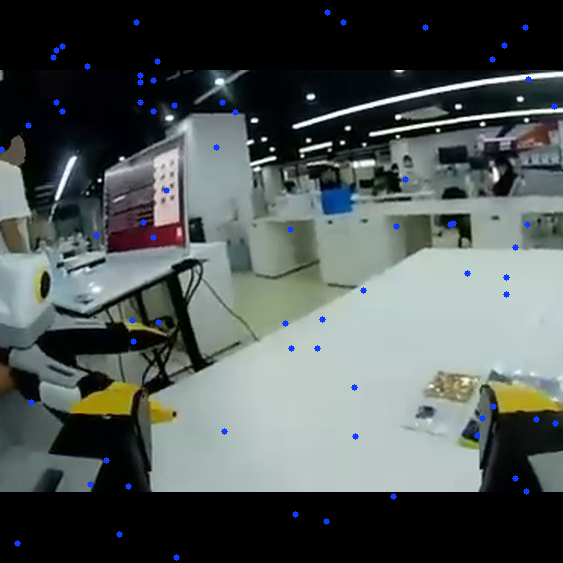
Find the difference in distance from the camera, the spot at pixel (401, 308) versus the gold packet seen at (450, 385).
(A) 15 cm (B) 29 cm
(B)
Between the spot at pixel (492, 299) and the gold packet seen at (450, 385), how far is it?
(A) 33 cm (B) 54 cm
(A)
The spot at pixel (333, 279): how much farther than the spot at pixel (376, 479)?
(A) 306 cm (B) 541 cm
(A)
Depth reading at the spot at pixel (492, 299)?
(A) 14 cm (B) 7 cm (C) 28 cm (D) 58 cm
(D)
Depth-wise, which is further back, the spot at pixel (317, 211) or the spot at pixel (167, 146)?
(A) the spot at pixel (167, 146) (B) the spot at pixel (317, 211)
(B)
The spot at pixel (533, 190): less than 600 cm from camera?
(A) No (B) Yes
(B)
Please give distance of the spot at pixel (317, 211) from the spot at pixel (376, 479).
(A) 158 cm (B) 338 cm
(B)
